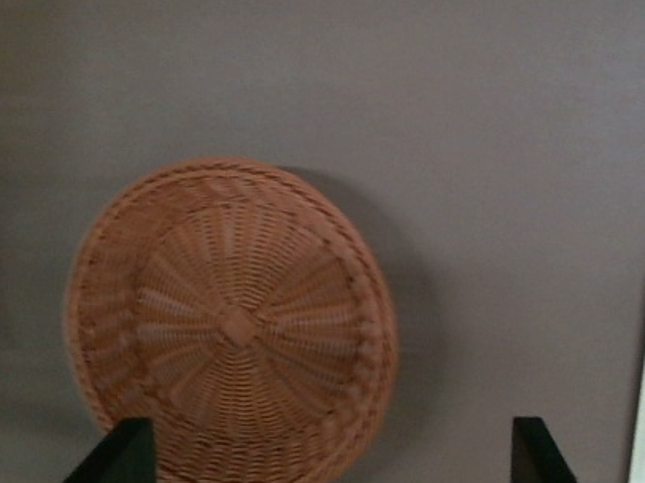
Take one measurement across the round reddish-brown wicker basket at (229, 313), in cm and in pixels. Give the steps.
True size ≈ 29.1 cm
Opposite edges: (104, 211), (363, 450)
Size in the image = √((363 − 104)² + (450 − 211)²) = 352 px
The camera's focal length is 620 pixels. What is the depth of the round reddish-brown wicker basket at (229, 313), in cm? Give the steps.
Distance from the camera = focal length × true size ÷ size in the image = 620 × 29.1 ÷ 352 = 51.3 cm
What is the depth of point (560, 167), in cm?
49.2
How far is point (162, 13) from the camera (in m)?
0.547
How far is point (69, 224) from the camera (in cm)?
58.3
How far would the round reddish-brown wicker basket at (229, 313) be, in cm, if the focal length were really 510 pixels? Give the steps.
Distance from the camera = focal length × true size ÷ size in the image = 510 × 29.1 ÷ 352 = 42.2 cm
